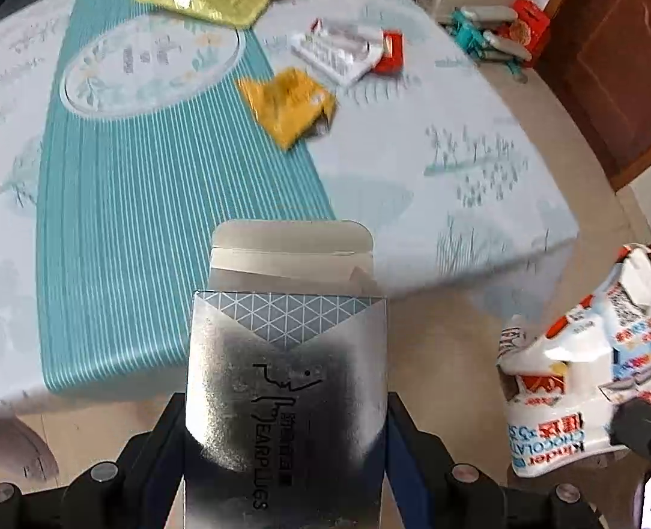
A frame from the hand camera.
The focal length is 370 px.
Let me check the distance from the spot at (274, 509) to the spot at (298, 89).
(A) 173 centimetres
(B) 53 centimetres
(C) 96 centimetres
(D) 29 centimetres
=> (D)
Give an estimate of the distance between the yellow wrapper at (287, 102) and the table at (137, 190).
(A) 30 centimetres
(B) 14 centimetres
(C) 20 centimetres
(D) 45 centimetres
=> (B)
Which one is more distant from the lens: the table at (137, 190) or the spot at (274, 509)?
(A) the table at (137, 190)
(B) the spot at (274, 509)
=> (A)
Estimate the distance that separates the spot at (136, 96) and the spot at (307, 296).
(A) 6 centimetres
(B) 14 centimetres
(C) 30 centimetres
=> (C)
